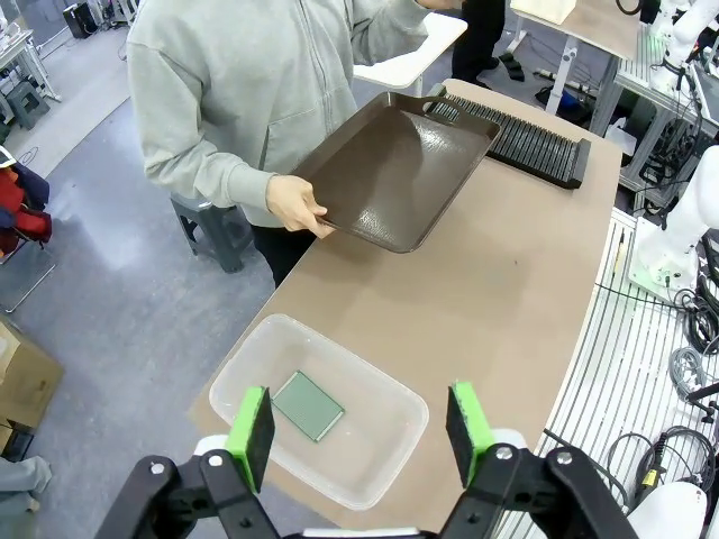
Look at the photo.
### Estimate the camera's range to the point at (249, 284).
185.9 centimetres.

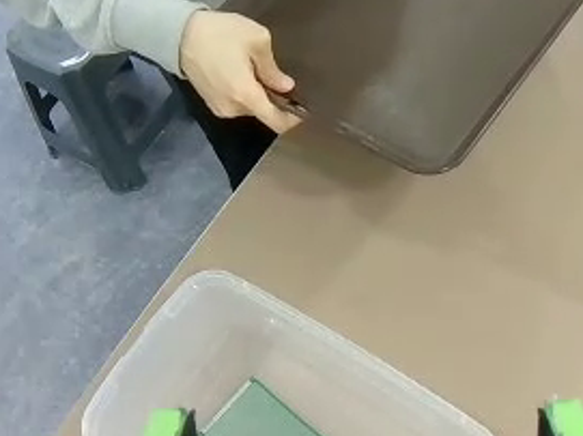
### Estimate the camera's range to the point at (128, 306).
179.7 centimetres.

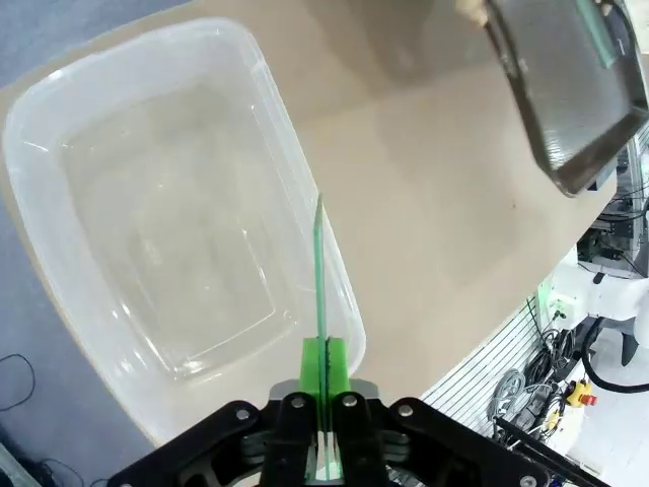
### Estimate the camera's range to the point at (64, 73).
19.4 centimetres.

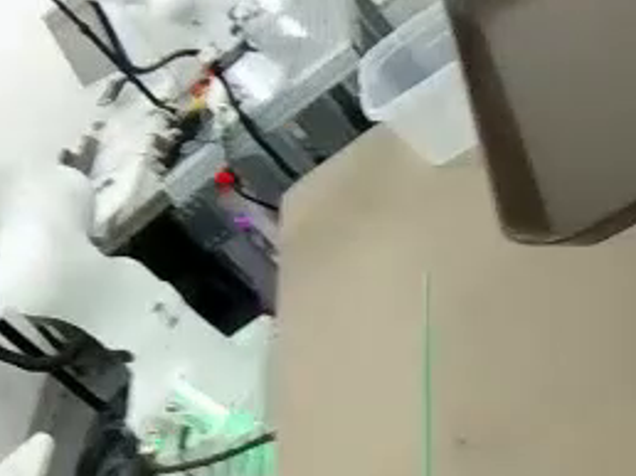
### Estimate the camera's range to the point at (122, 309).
106.3 centimetres.

